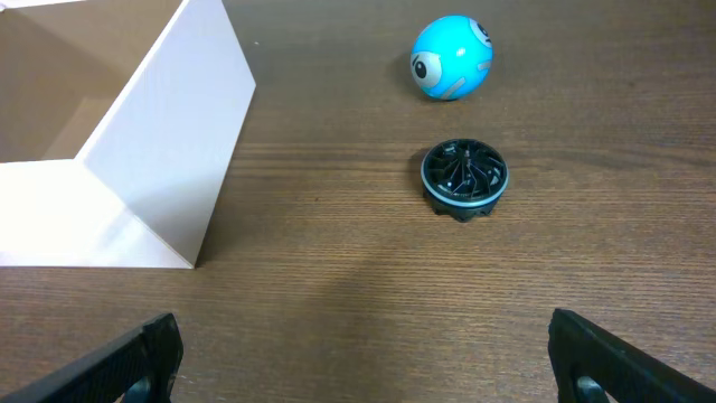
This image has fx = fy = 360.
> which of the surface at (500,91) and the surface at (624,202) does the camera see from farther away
The surface at (500,91), by depth.
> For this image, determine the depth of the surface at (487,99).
Somewhere near 293 millimeters.
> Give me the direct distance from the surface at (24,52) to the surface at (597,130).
I get 464 millimeters.
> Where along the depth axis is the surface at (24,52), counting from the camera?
It's 305 millimeters away.
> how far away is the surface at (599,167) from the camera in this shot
241 millimeters or so.
